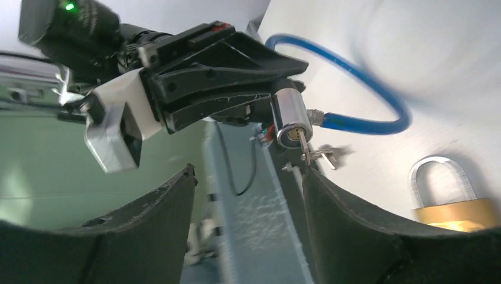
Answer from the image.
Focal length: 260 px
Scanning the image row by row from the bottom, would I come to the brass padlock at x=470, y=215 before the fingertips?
yes
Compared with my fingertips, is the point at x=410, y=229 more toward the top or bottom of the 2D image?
bottom
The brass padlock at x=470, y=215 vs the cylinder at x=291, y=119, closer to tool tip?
cylinder
